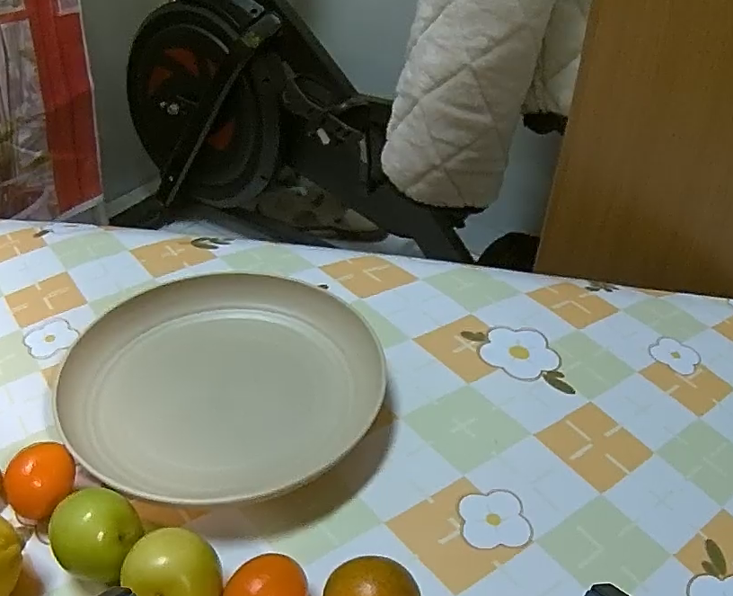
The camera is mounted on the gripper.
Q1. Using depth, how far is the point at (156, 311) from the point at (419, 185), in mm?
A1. 499 mm

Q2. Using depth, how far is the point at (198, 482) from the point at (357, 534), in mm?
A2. 89 mm

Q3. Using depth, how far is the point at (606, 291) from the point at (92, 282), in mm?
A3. 411 mm

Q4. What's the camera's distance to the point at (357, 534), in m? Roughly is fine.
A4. 0.32 m

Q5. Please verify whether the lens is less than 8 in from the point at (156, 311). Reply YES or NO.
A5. NO

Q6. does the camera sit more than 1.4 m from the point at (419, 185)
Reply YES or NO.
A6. NO

